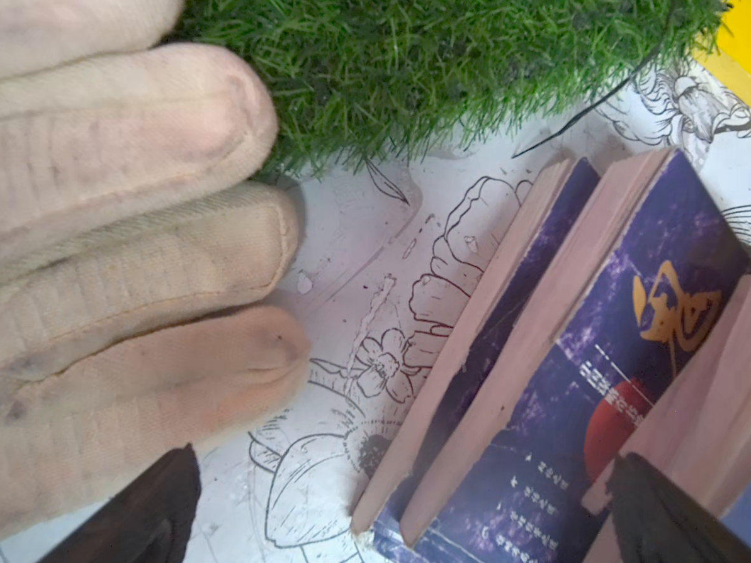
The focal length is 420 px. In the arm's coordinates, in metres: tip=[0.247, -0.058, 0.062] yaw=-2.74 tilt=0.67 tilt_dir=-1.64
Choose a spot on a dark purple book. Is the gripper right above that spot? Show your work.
Dark purple book: pixel (503, 547)
Spot straight below the gripper: (341, 413)
Gap right in the image ≈ 0.045 m
Gap up in the image ≈ -0.035 m
Image right, in the arm's axes = (cos(yaw), sin(yaw)) = (cos(-2.74), sin(-2.74)) = (-0.920, -0.391)
Image up, in the arm's axes = (-sin(yaw), cos(yaw)) = (0.391, -0.920)
Move = gap right × image right + gap up × image up = 0.045 × (-0.920, -0.391) + (-0.035) × (0.391, -0.920) = (-0.055, 0.015) m
Target = tip + move = (0.247, -0.058) + (-0.055, 0.015) = (0.192, -0.043) m
Distance to move = √((-0.055)² + 0.015²) = 0.057 m
Lined up (within 0.02 m)? 0.057 ≥ 0.02, so no
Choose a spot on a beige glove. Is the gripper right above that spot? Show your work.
Beige glove: pixel (45, 219)
Spot straight below the gripper: (341, 413)
Gap right in the image ≈ -0.076 m
Gap up in the image ≈ 0.055 m
Image right, in the arm's axes = (cos(yaw), sin(yaw)) = (cos(-2.74), sin(-2.74)) = (-0.920, -0.391)
Image up, in the arm's axes = (-sin(yaw), cos(yaw)) = (0.391, -0.920)
Move = gap right × image right + gap up × image up = -0.076 × (-0.920, -0.391) + 0.055 × (0.391, -0.920) = (0.091, -0.021) m
Target = tip + move = (0.247, -0.058) + (0.091, -0.021) = (0.338, -0.079) m
Distance to move = √(0.091² + (-0.021)²) = 0.093 m
Lined up (within 0.02 m)? 0.093 ≥ 0.02, so no
